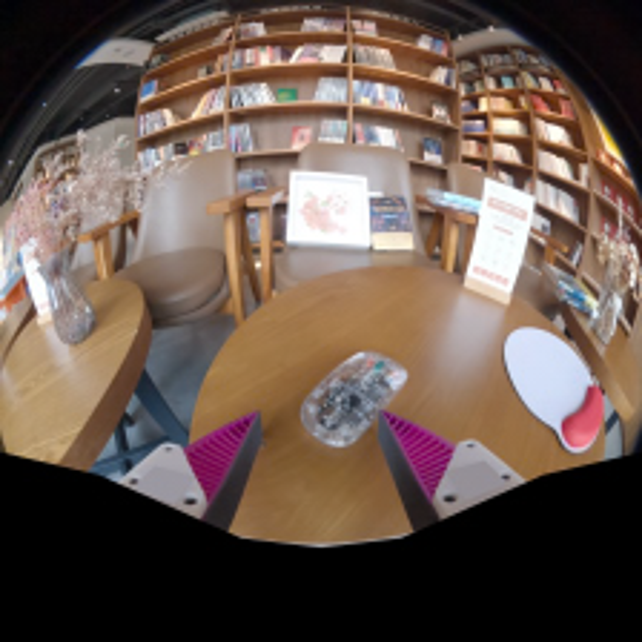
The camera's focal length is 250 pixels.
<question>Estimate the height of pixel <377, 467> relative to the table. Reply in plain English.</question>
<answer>Pixel <377, 467> is 0.0 centimetres above the table.</answer>
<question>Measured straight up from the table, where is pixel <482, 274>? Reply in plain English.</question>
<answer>Pixel <482, 274> is 3.5 centimetres above the table.</answer>
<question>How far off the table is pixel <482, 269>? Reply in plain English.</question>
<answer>Pixel <482, 269> is 4.5 centimetres above the table.</answer>
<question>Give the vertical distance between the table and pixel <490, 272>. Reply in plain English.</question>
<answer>Measured up from the table, pixel <490, 272> is at 4.6 centimetres.</answer>
